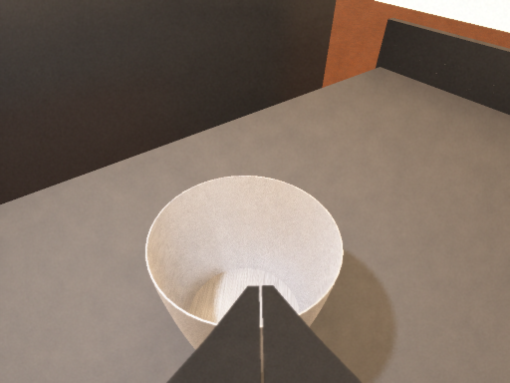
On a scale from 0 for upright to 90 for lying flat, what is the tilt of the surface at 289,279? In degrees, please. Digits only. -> 12
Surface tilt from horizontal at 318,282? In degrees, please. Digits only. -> 81
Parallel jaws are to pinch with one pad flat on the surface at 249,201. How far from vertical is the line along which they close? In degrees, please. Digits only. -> 83
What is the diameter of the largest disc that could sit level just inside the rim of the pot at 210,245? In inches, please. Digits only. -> 6
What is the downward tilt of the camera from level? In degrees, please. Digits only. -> 41
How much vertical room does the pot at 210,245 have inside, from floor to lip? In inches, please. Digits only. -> 5
